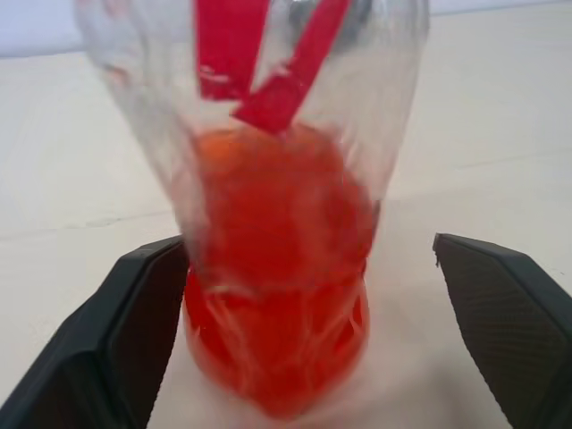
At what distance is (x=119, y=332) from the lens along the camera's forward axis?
0.059 metres

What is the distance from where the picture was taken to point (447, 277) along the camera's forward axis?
0.095m

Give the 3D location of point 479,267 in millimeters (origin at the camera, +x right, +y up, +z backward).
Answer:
(44, -12, -80)

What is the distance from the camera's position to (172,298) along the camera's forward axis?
82mm

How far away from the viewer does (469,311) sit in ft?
0.276

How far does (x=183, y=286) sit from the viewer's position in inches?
3.46

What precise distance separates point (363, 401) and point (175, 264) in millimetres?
68

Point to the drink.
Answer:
(278, 269)

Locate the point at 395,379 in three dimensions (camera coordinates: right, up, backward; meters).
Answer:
(0.033, -0.049, -0.104)

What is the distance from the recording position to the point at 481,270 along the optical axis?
3.13 inches

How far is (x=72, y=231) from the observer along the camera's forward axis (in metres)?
0.183

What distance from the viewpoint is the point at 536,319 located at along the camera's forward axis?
6.3 centimetres

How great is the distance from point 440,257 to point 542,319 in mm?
38
